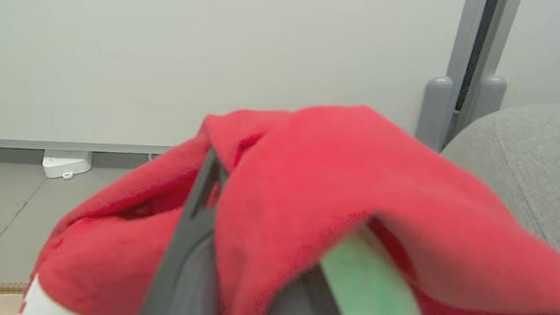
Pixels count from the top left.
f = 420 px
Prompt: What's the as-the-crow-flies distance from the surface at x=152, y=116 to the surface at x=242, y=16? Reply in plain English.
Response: A straight line from the surface at x=152, y=116 to the surface at x=242, y=16 would be 25.7 cm long.

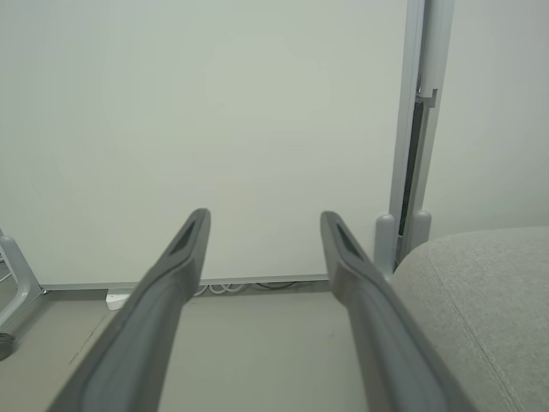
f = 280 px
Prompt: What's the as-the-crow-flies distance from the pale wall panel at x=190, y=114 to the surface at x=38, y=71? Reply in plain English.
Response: A straight line from the pale wall panel at x=190, y=114 to the surface at x=38, y=71 would be 30.4 cm long.

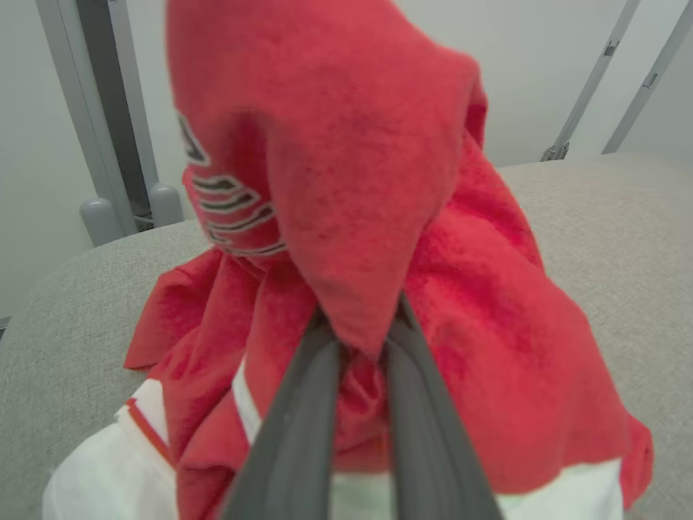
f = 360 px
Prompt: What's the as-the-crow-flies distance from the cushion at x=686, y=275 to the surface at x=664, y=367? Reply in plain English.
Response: A straight line from the cushion at x=686, y=275 to the surface at x=664, y=367 would be 15.1 cm long.

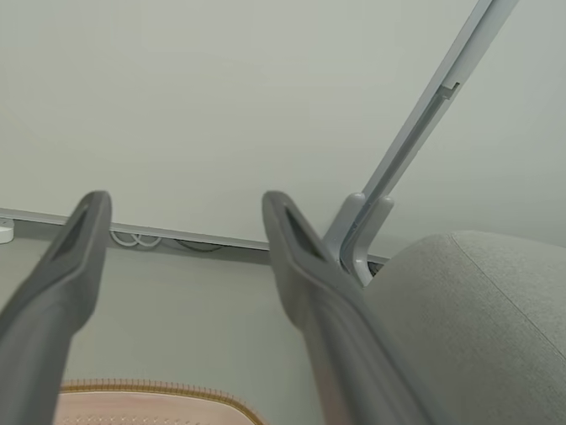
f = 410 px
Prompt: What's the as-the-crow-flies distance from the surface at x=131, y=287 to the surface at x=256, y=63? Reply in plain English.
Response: A straight line from the surface at x=131, y=287 to the surface at x=256, y=63 would be 45.6 cm long.

